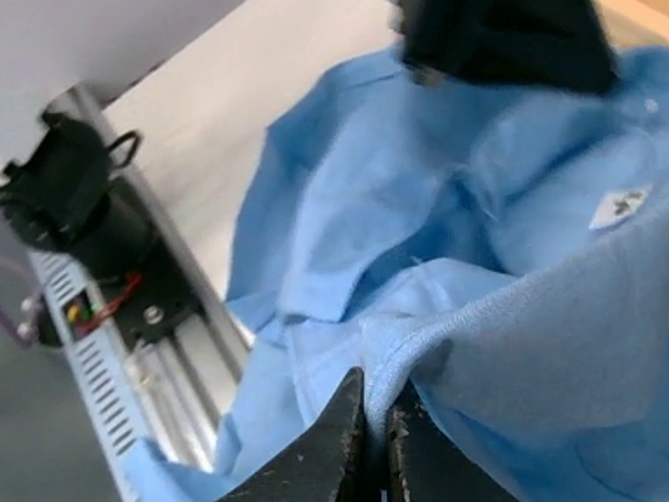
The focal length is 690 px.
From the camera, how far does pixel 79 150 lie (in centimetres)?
51.2

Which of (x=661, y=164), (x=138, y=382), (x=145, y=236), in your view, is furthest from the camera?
(x=145, y=236)

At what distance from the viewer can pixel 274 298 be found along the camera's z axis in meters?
0.45

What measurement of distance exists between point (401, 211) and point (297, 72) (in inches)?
16.82

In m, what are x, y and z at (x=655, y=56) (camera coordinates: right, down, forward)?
(0.131, -0.079, 0.270)

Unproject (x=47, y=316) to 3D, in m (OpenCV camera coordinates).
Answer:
(-0.250, 0.058, 0.616)

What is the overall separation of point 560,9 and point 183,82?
544 mm

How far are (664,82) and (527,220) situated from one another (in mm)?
78

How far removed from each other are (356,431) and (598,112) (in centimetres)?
22.1

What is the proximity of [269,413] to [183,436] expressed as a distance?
0.10 meters

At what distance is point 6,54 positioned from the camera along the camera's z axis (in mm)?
762

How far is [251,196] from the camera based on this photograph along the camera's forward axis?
505 millimetres

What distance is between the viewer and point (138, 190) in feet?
2.14

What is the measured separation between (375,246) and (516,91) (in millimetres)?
89

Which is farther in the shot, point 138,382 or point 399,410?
point 138,382

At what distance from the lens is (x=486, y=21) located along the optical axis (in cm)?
25.5

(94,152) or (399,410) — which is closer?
(399,410)

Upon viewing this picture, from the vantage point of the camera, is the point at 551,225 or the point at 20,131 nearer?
the point at 551,225

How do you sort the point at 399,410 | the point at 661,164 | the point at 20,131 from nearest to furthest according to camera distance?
the point at 399,410 → the point at 661,164 → the point at 20,131

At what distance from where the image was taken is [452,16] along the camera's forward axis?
0.791 ft

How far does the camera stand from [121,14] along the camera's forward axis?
793mm

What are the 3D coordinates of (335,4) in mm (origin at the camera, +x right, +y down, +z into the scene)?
(2, -247, 700)

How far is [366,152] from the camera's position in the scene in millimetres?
281
